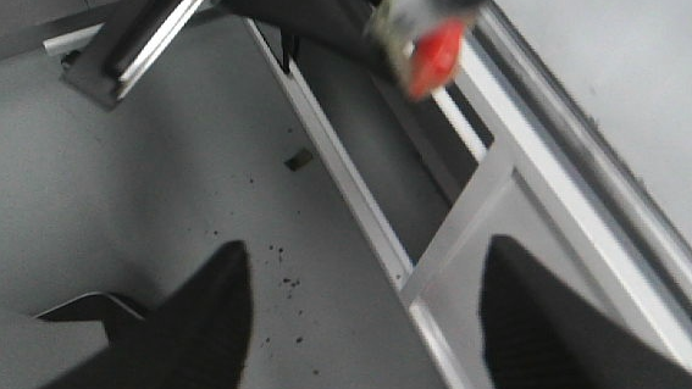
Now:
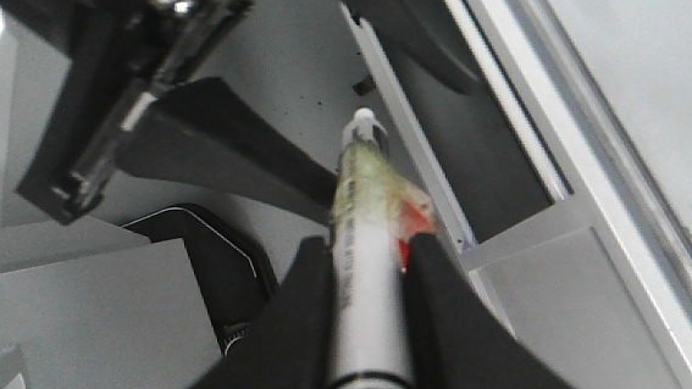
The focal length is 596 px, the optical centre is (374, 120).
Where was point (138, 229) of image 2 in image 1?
[52, 318]
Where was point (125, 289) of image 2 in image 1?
[34, 359]
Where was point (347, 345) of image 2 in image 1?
moved
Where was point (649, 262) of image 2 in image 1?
[567, 181]
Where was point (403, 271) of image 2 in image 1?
on the gripper
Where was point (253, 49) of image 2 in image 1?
[181, 130]
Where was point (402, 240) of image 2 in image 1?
moved
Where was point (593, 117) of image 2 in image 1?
[500, 42]
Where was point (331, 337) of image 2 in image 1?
on the gripper
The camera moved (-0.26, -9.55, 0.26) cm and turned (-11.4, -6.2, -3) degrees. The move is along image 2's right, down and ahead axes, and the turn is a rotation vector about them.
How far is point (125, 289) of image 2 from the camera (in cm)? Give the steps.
Same point in image 1: (34, 359)
Lens distortion: small
With the camera's turn undone = (34, 359) rotated by (11.4, 6.2, 3) degrees = (122, 207)
Shift in y = 207 − 289 = -82 px
Pixels from centre = 207 − 120 = 87 px
Depth = (focal length × move down − pixels from centre × move ahead) / shift = (596 × (-9.55) − 87 × 0.26) / (-82) = (-5691.8 − 22.62) / (-82) = -5714.42 / (-82) = 69.7 cm
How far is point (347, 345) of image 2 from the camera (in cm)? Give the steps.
Same point in image 1: it moved, so can't triangulate
Estimated depth ≈ 8.4 cm
